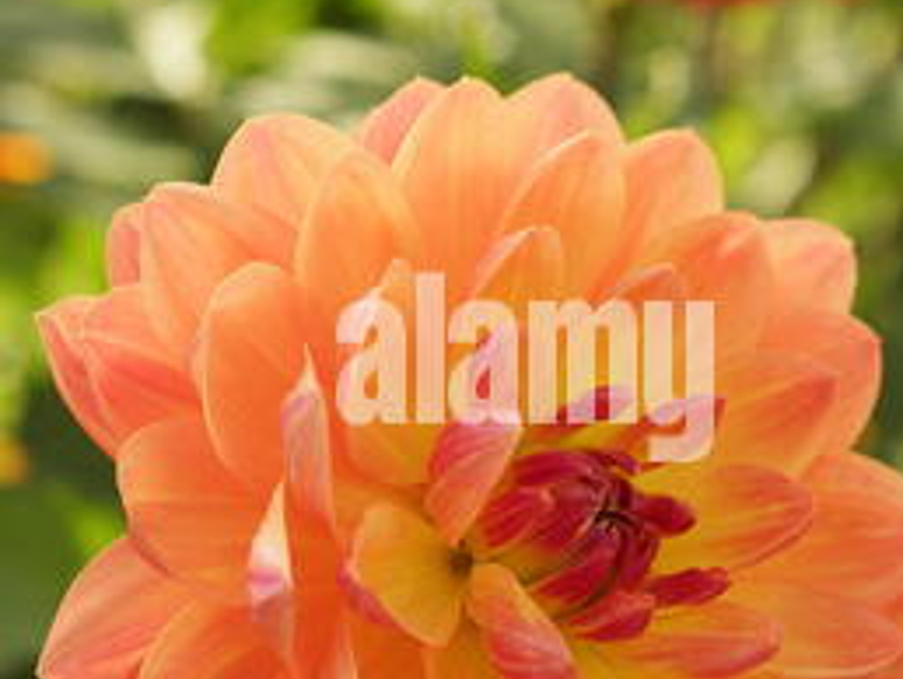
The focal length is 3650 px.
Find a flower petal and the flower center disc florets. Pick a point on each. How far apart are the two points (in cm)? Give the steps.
Flower petal: pixel (106, 628), depth ≈ 39.8 cm
Flower center disc florets: pixel (593, 540), depth ≈ 41.1 cm
Offset in the image plane ≈ 5.4 cm
Depth offset = 41.1 − 39.8 = 1.3 cm
Straight-line distance = √(offset in the image plane² + depth offset²) = √(5.4² + 1.3²) = 5.6 cm
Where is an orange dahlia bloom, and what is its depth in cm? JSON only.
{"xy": [484, 575], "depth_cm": 41.5}
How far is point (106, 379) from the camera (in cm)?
39.8
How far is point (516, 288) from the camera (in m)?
0.414
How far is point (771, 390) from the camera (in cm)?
42.1
